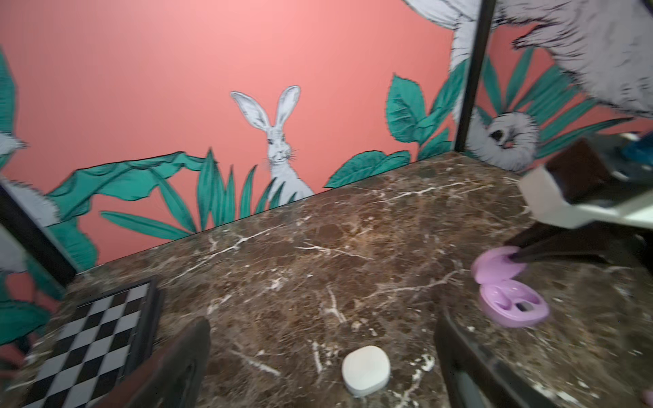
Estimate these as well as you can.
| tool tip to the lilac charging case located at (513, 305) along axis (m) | 0.083 |
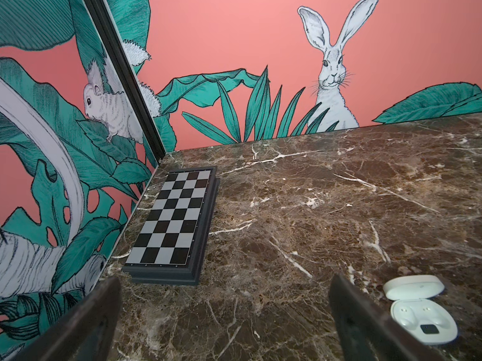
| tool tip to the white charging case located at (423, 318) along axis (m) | 0.079 |
